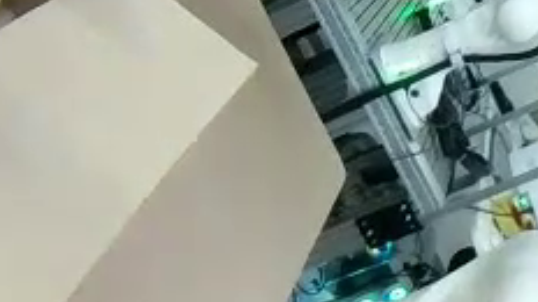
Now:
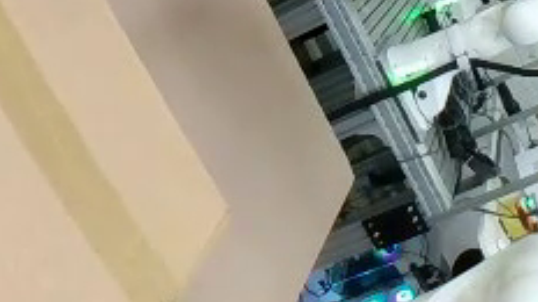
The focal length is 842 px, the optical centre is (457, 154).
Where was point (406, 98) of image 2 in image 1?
[399, 97]
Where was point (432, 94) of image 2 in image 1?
[425, 92]
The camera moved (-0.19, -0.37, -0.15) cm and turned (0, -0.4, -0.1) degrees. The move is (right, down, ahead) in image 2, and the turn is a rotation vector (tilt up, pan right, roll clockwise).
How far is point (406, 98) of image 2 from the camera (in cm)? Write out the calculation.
In image 1: (399, 97)
Lens distortion: small
With the camera's turn undone = (399, 97) rotated by (0, 0.4, 0.1) degrees = (405, 97)
Parallax in x = 405 - 406 = -1 px, too small to triangulate
Estimated depth ~ 185.3 cm
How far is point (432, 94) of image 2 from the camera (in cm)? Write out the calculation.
In image 1: (425, 92)
Lens distortion: small
With the camera's turn undone = (425, 92) rotated by (0, 0.4, 0.1) degrees = (431, 92)
Parallax in y = 92 - 94 = -2 px, too small to triangulate
Estimated depth ~ 188.3 cm
